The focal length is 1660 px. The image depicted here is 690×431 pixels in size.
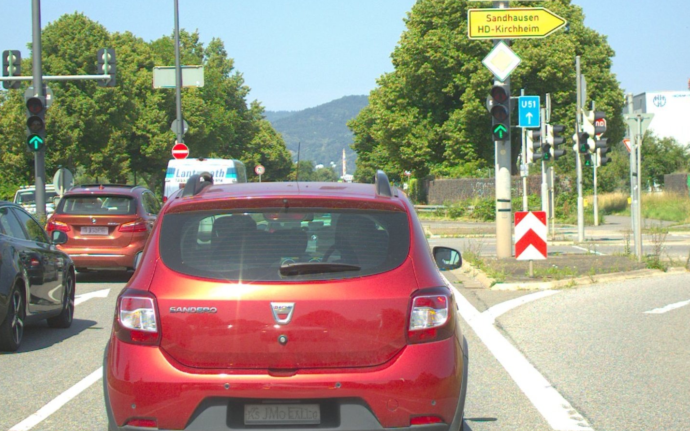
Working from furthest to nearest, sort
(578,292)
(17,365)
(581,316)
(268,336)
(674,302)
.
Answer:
(578,292), (674,302), (581,316), (17,365), (268,336)

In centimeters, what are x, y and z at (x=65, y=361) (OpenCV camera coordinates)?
(-246, 127, 1459)

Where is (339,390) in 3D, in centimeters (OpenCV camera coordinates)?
(-2, 76, 727)

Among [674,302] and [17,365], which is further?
[674,302]

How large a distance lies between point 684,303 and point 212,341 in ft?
50.5

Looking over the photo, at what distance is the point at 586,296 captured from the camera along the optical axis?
23311 millimetres

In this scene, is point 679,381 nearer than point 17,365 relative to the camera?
Yes

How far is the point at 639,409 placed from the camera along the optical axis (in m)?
11.4

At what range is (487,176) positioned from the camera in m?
79.1

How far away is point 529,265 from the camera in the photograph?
3022 centimetres

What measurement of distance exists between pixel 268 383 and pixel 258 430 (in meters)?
0.28

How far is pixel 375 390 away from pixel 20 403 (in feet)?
16.4

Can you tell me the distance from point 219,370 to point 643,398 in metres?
5.46

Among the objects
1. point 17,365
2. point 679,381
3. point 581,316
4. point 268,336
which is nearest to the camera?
point 268,336

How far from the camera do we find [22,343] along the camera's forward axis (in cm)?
1505

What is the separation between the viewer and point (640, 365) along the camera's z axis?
14.4 meters

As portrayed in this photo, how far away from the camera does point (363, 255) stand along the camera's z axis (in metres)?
7.42

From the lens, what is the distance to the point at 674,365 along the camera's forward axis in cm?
1430

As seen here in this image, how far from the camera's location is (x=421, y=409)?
732 centimetres

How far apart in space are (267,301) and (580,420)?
4.14m

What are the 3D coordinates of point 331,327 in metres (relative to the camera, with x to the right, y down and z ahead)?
(-0.06, 0.49, 7.32)

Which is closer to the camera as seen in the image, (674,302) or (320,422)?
(320,422)

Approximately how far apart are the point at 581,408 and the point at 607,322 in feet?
24.3
